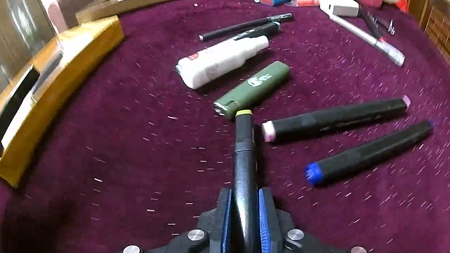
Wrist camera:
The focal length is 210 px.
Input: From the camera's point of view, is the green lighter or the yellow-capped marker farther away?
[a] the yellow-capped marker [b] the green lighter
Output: b
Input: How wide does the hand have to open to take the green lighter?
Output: 2.2 centimetres
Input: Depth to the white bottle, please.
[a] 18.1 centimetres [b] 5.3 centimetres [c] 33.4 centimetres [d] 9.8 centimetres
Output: a
